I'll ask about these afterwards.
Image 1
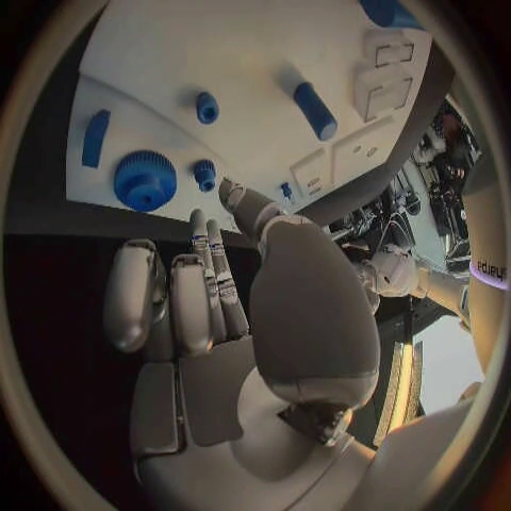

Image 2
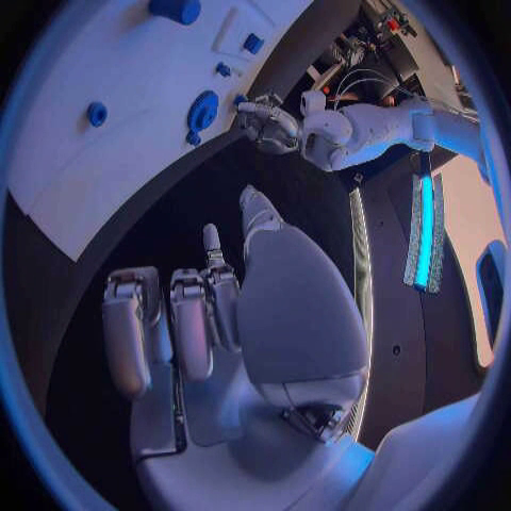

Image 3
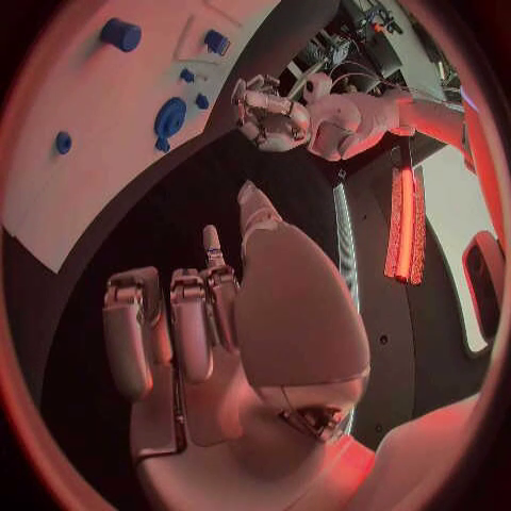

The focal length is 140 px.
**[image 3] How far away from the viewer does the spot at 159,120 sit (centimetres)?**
Estimated at 15.1 cm.

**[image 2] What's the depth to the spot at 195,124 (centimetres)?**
I'd estimate 18.1 cm.

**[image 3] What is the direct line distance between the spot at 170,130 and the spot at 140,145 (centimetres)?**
My estimate is 5.1 cm.

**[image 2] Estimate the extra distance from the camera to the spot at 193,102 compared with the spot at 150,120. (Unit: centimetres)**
It's 3.8 cm farther away.

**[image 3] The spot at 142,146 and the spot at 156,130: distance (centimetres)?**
Estimated: 3.0 cm.

